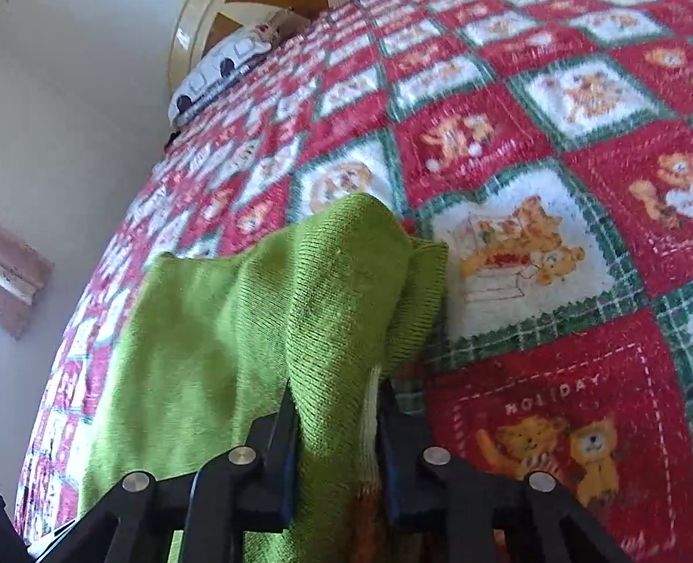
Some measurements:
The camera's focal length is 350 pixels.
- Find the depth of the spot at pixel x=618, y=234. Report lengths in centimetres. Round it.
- ~11 cm
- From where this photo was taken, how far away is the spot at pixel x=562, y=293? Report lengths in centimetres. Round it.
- ~11 cm
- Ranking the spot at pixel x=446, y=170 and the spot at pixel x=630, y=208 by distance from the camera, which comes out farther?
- the spot at pixel x=446, y=170
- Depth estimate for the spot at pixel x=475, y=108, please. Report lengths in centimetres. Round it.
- ~21 cm
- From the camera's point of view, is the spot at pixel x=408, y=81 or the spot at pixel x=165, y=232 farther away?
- the spot at pixel x=165, y=232
